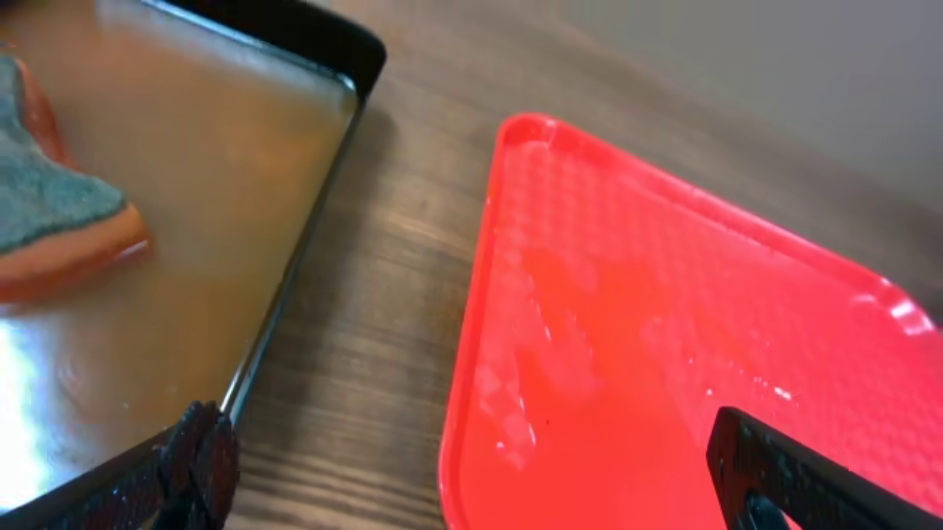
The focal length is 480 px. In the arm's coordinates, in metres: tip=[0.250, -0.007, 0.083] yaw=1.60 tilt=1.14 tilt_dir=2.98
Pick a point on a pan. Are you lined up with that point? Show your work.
Pan: pixel (176, 221)
Spot straight below the gripper: (363, 517)
Gap right in the image ≈ -0.096 m
Gap up in the image ≈ 0.104 m
Image right, in the arm's axes = (cos(yaw), sin(yaw)) = (cos(1.60), sin(1.60)) = (-0.029, 1.000)
Image up, in the arm's axes = (-sin(yaw), cos(yaw)) = (-1.000, -0.029)
Move = gap right × image right + gap up × image up = -0.096 × (-0.029, 1.000) + 0.104 × (-1.000, -0.029) = (-0.101, -0.099) m
Goal = tip + move = (0.250, -0.007) + (-0.101, -0.099) = (0.149, -0.106) m
Distance to move = √((-0.101)² + (-0.099)²) = 0.141 m
Lined up (within 0.02 m)? 0.141 ≥ 0.02, so no
